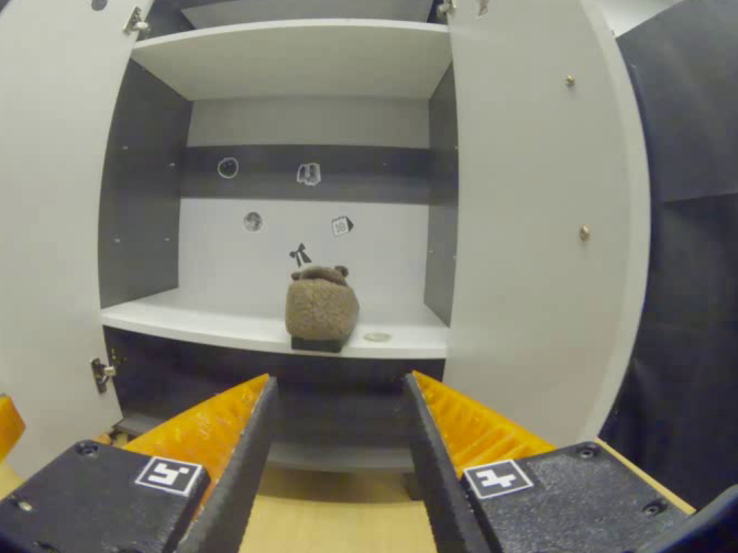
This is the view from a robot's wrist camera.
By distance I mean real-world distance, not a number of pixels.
range point column 591, row 422 to point column 419, row 196: 54.7cm
depth reading for point column 113, row 231: 40.6cm
deeper object, point column 189, row 316 vs point column 384, row 100: point column 384, row 100
point column 384, row 100 ↔ point column 344, row 45 distance: 20.9cm
distance between point column 113, row 231 and point column 189, row 316: 18.1cm
